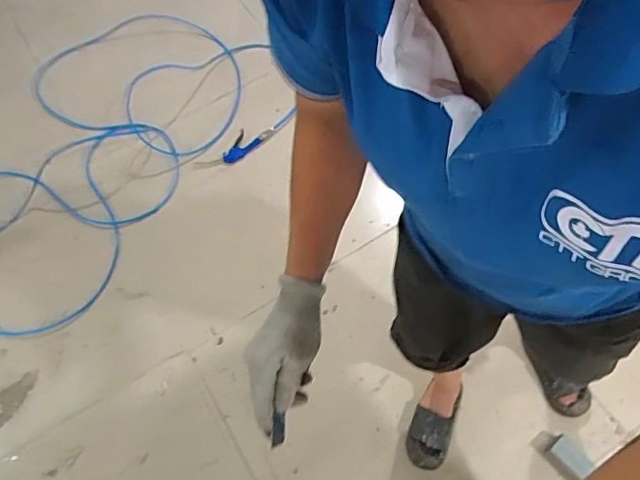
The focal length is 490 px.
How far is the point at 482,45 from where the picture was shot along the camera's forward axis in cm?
23.7

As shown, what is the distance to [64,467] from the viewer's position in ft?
3.996

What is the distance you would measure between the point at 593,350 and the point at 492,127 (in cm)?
54.5

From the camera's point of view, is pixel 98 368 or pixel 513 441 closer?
pixel 513 441

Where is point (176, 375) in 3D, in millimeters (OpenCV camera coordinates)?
(-386, 368, 1326)

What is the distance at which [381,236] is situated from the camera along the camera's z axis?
1.393 m

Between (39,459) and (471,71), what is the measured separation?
4.598 ft

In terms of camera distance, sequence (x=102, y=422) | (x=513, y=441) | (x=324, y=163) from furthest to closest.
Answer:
(x=102, y=422) → (x=513, y=441) → (x=324, y=163)

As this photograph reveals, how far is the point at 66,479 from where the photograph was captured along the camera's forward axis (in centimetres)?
120.9

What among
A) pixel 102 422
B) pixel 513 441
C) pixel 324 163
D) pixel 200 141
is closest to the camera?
pixel 324 163

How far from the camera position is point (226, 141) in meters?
1.682

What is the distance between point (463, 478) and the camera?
109.8 cm

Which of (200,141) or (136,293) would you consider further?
(200,141)

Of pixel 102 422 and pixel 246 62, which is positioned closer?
pixel 102 422

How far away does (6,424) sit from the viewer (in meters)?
1.294

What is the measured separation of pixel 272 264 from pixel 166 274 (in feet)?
1.019

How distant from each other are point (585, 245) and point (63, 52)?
196.4cm

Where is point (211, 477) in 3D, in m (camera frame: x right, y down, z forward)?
(-0.268, 0.590, 1.185)

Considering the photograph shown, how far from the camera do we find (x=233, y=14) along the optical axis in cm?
214.8

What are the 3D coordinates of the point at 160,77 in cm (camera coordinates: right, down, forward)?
(-52.1, -52.7, 170.7)

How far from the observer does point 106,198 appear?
156.3 cm

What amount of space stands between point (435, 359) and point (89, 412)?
3.050 feet

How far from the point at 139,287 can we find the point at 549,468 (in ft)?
3.940
